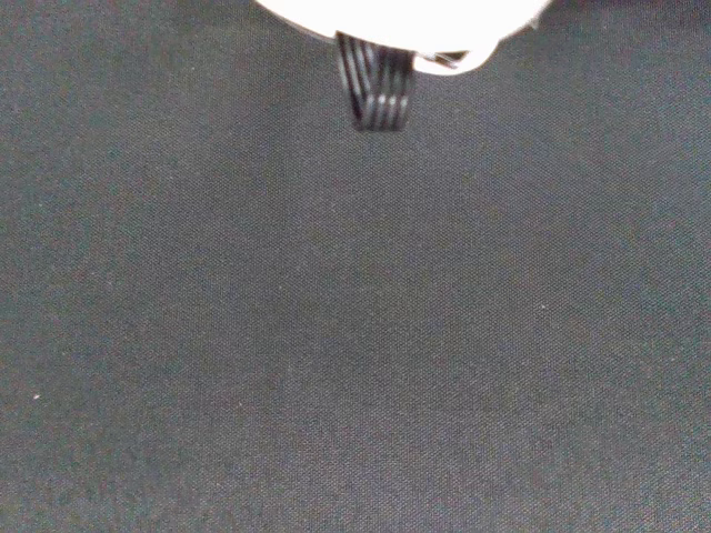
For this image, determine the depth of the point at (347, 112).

about 205 millimeters

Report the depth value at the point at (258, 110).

about 206 millimeters

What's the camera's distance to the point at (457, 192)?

about 201 millimeters

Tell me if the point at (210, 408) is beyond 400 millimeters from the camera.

no

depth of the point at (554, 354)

about 193 millimeters

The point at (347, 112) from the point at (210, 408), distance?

about 96 millimeters

